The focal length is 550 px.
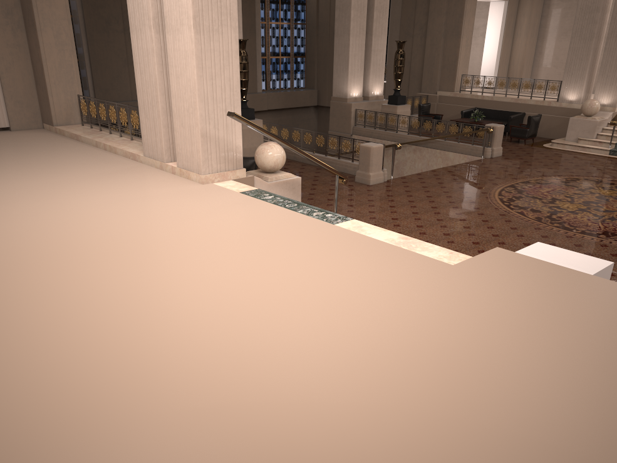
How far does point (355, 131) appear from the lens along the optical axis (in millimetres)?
18398

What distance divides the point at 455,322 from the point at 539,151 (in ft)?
44.6

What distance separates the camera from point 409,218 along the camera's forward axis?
32.0ft

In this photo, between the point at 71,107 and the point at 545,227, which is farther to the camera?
the point at 71,107

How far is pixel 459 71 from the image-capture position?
20890 millimetres

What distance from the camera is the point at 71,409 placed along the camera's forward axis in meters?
2.95

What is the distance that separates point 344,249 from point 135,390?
9.19ft

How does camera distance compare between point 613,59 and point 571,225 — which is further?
point 613,59

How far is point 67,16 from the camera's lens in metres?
11.6

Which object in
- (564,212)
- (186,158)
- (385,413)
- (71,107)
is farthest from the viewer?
(71,107)

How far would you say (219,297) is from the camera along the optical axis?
4.36 meters

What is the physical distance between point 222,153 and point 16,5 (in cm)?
676

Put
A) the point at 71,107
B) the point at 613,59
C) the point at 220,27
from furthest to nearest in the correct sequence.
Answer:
the point at 613,59, the point at 71,107, the point at 220,27

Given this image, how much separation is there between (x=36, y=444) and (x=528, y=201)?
10.2 m

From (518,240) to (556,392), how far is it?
233 inches

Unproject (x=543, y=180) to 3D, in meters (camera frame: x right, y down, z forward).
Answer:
(5.32, -1.15, 12.76)

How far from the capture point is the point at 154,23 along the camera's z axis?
26.2 ft

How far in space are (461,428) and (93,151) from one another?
28.9ft

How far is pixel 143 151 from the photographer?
900cm

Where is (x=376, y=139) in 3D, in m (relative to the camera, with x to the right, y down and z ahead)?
(2.12, -2.85, 17.76)

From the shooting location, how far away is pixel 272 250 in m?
5.39

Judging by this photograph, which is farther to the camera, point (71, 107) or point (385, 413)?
point (71, 107)

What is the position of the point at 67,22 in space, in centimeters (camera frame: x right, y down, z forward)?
(-484, -415, 1162)
